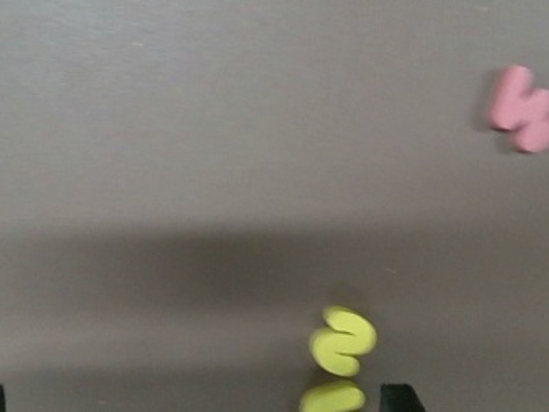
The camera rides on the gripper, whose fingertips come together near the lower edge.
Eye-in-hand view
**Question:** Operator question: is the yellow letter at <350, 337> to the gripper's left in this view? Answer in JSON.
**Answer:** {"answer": false}

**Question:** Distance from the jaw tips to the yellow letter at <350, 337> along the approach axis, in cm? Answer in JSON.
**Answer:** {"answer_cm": 7.9}

